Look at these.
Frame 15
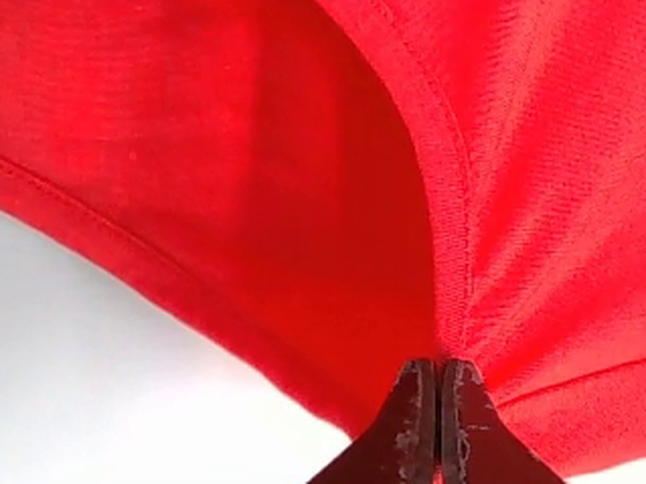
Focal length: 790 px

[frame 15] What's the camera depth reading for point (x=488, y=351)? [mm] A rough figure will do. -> 190 millimetres, roughly.
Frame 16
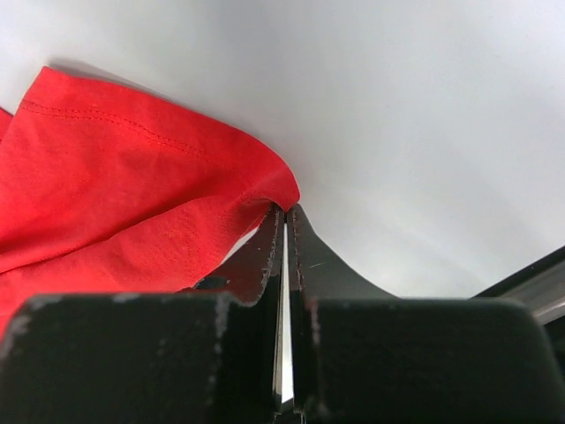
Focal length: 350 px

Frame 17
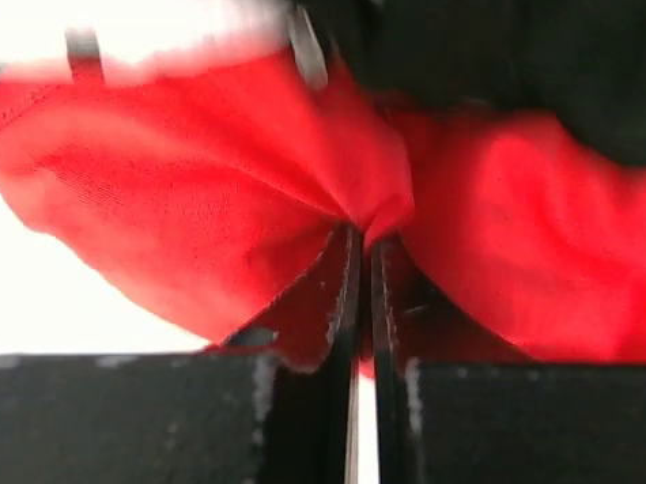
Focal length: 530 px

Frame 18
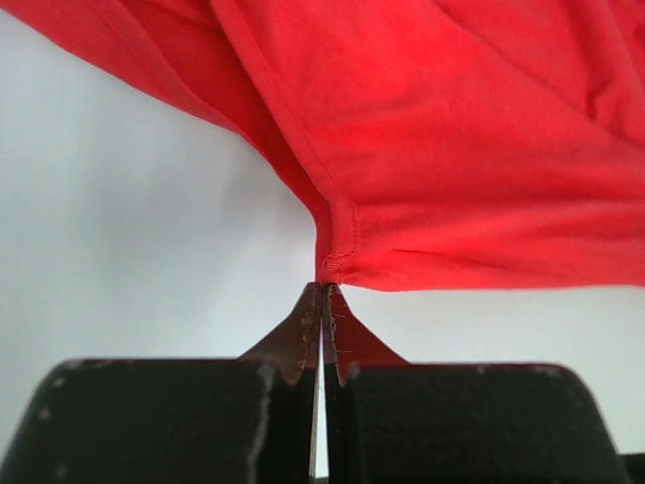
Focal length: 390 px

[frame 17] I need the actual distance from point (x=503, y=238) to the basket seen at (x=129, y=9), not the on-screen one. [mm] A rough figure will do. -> Estimated: 121 millimetres.
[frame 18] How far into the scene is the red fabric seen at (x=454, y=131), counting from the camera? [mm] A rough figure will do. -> Roughly 218 millimetres.
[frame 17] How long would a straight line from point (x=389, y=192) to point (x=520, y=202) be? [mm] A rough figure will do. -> Best guess: 42 millimetres.
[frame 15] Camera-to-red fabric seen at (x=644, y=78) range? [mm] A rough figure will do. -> Depth: 193 millimetres.
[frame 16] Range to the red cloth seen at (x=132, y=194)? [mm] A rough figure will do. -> Somewhere near 161 millimetres.
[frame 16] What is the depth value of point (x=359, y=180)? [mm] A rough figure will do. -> 159 millimetres from the camera.
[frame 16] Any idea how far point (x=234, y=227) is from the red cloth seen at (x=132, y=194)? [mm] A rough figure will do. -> Estimated: 50 millimetres.
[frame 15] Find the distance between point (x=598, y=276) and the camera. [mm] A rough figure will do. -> It's about 198 millimetres away.
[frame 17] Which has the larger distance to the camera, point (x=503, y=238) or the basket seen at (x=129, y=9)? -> The farther one is point (x=503, y=238).
